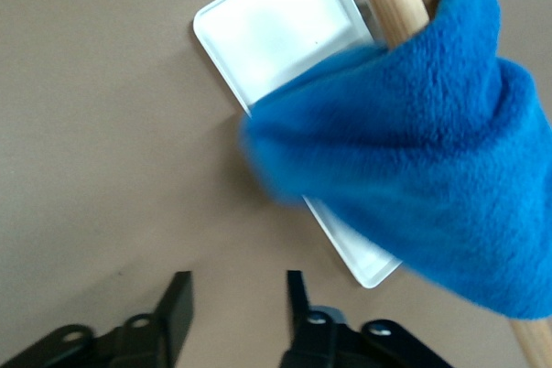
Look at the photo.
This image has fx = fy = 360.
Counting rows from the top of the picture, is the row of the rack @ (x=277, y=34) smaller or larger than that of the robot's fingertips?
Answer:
smaller
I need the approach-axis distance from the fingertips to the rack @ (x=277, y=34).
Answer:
3.3 in
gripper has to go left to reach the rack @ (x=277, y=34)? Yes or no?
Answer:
no
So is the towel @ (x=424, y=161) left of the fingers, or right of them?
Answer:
right
